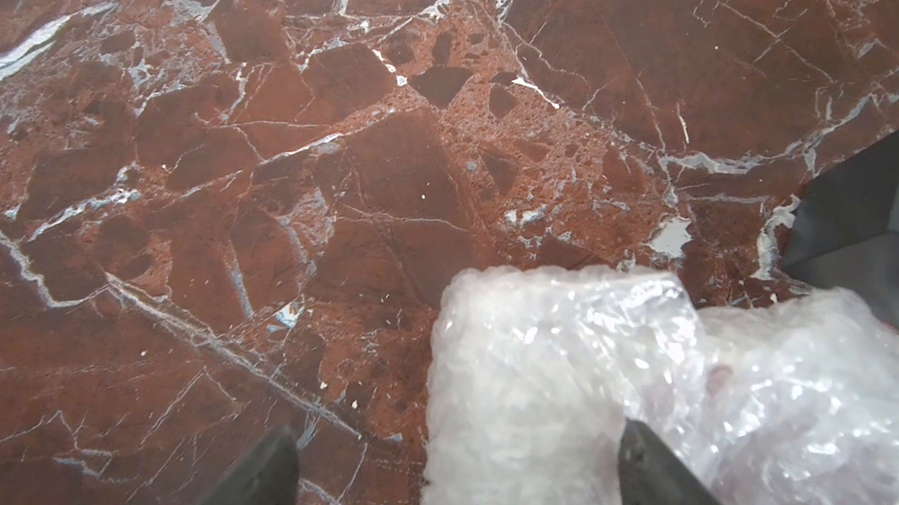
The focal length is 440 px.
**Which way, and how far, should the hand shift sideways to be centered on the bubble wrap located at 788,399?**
Close to 0.072 meters right.

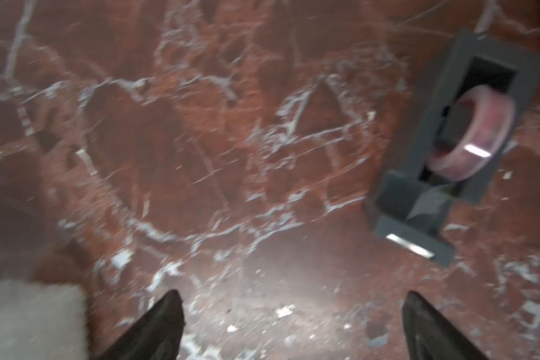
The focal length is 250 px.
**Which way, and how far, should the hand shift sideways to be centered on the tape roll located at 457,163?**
Close to 0.084 meters right.

